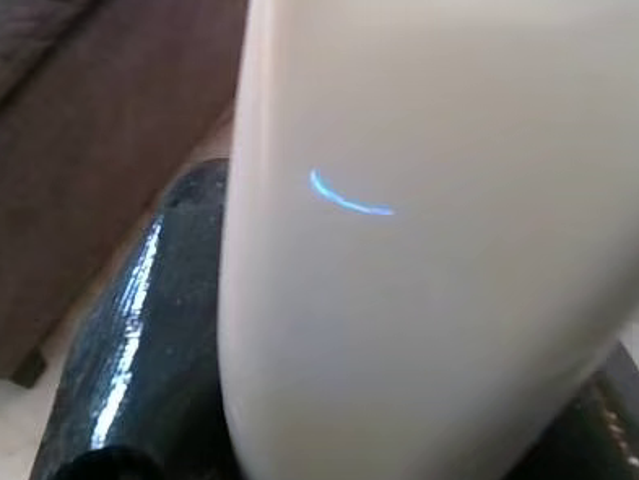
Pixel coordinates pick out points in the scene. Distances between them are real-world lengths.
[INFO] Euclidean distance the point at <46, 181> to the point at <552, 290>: 35.6 inches
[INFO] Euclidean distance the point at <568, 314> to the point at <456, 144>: 0.8 inches
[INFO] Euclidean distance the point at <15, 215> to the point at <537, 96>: 35.2 inches
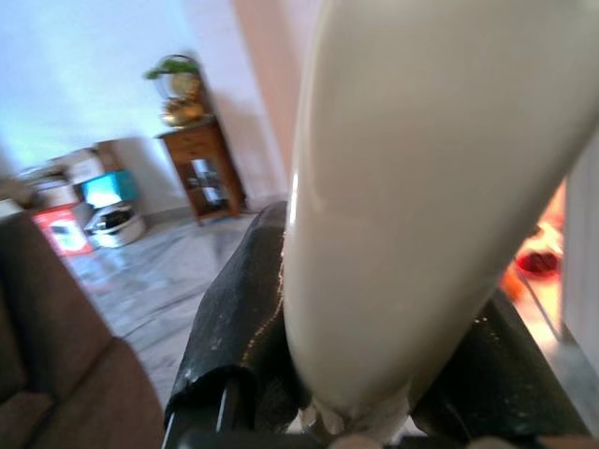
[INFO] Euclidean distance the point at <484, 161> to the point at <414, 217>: 0.5 inches
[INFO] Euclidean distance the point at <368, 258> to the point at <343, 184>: 0.5 inches
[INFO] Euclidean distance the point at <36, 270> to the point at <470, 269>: 38.0 inches
